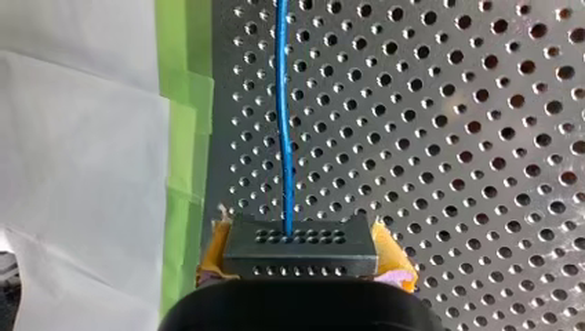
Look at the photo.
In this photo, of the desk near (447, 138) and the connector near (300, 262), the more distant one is the desk.
